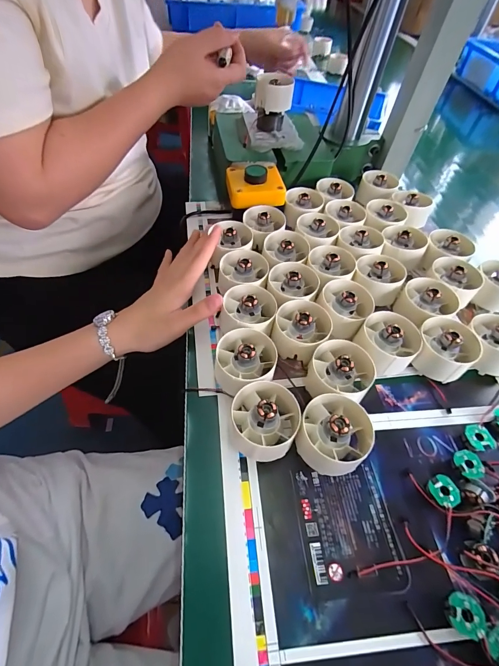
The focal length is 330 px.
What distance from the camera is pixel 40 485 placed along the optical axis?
0.38m

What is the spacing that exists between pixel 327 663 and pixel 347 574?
0.04 meters

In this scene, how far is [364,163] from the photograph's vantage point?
0.53 meters

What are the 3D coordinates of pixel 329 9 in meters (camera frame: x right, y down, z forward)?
(0.398, -1.634, 1.593)

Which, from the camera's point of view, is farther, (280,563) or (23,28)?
(23,28)

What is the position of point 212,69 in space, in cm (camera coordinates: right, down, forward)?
(-4.7, -33.2, 39.5)

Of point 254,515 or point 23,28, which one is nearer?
point 254,515

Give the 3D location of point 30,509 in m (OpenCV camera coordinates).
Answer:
(-0.232, 0.183, 0.352)

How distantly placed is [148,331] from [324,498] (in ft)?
0.68

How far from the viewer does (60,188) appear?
349 millimetres

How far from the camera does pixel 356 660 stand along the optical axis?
0.21m

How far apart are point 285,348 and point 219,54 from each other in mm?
378

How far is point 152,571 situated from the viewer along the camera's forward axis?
14.55 inches

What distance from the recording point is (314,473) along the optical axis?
266 millimetres

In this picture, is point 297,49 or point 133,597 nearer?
point 133,597

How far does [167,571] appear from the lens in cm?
37.7

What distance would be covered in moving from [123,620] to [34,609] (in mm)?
112

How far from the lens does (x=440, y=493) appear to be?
0.838ft

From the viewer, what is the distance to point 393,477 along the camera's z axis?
273 mm

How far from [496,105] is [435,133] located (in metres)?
0.51

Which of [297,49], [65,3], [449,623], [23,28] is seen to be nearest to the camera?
[449,623]

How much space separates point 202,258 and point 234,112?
1.108ft

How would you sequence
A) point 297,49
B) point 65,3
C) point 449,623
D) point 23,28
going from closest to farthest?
point 449,623, point 23,28, point 65,3, point 297,49
